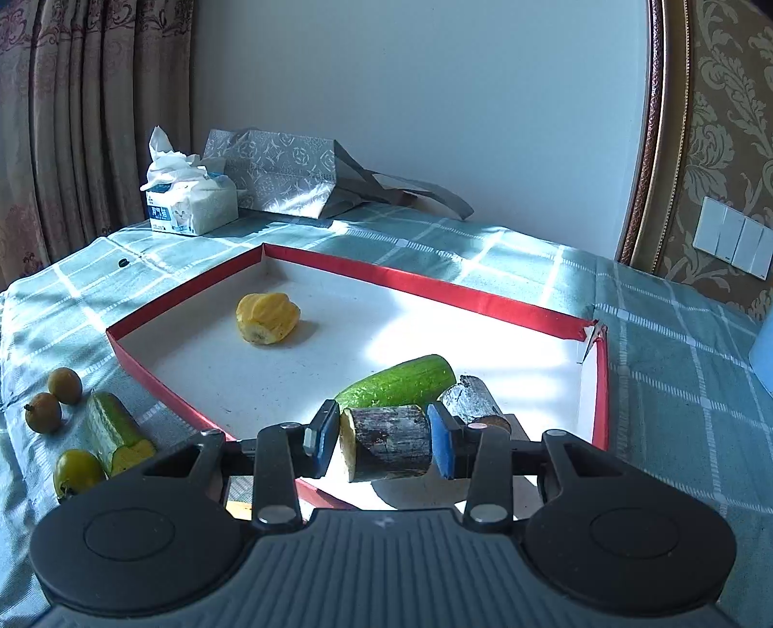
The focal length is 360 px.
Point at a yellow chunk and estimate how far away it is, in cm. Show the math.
Position in the image: (269, 317)
Edges: (236, 320), (299, 317)
Span in pixels = √((299 - 236)² + (320 - 317)²) = 63 px
Real span ≈ 4.7 cm
Depth = focal length · real span / span in pixels = 360 · 4.7 / 63 = 26.9 cm
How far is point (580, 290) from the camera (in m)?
0.364
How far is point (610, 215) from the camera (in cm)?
53.8
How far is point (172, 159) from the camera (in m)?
0.422
